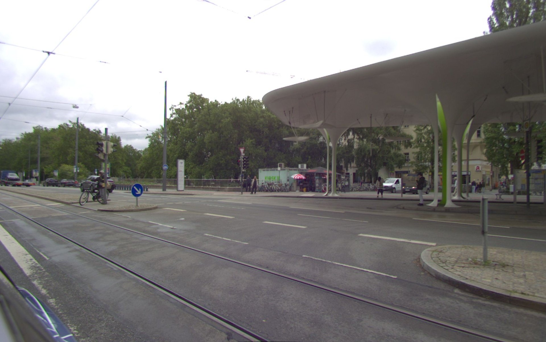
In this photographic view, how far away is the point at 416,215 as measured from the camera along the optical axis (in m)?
12.2

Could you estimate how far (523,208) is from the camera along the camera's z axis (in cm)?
1372

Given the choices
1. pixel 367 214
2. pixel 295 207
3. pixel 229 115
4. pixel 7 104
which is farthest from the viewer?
pixel 229 115

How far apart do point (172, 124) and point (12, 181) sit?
34190 millimetres

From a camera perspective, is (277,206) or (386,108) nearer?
(277,206)

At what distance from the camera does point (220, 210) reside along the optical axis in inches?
497

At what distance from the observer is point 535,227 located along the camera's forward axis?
30.5 ft

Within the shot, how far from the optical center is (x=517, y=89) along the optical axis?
1726 cm

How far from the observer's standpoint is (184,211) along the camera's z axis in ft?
37.4

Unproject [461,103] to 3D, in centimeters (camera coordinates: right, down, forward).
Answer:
(995, -330, 1460)

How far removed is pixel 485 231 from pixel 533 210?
8.14m

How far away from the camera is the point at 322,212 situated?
12.5 meters

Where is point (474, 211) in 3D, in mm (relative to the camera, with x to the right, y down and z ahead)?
(9970, 1956, 13750)

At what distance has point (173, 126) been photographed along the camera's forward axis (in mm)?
74176

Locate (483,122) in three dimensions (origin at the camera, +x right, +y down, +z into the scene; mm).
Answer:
(16429, -3541, 21736)

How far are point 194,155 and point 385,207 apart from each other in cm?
6021

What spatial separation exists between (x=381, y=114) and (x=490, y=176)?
1705 inches

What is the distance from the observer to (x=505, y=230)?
8474 mm

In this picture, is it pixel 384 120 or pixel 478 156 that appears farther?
pixel 478 156

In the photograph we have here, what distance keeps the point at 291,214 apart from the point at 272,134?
185 ft

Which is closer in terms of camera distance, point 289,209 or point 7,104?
point 289,209

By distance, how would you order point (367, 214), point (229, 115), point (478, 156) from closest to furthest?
point (367, 214) < point (478, 156) < point (229, 115)

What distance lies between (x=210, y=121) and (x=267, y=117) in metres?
13.9
